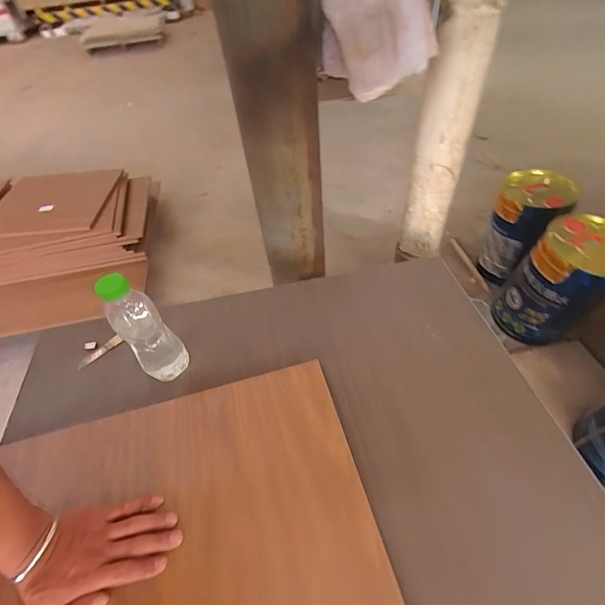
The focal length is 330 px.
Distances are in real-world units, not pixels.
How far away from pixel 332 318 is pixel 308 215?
0.255m

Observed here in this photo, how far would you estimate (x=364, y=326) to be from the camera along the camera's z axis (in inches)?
26.53

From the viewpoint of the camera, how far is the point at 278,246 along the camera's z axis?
0.817m

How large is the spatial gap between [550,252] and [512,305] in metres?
0.232

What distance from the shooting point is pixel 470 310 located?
1.960 ft

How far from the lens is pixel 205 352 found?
67.4 centimetres

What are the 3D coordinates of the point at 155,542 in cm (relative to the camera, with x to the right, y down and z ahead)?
(-18.1, 29.5, 41.0)

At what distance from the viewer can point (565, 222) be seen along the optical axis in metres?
1.091

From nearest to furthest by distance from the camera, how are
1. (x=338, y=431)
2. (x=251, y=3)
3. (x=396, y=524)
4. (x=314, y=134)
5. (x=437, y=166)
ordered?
(x=251, y=3) → (x=338, y=431) → (x=396, y=524) → (x=314, y=134) → (x=437, y=166)

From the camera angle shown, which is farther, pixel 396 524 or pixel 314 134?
pixel 314 134

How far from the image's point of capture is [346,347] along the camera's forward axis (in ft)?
2.195

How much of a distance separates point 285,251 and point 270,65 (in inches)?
15.78

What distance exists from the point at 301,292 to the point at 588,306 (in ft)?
3.182

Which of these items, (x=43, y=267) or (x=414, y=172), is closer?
(x=414, y=172)

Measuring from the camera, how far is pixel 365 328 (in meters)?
0.673

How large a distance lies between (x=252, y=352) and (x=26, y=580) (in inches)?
16.83

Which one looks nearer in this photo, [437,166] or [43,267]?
[437,166]

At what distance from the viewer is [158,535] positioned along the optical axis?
416 millimetres

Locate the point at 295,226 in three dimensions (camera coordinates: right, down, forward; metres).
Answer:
(-0.017, -0.180, 0.783)

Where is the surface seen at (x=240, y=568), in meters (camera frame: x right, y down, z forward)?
(-0.077, 0.327, 0.409)

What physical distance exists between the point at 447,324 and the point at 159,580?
573 mm

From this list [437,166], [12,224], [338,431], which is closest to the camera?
[338,431]

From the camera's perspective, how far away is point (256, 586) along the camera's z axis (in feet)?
1.307
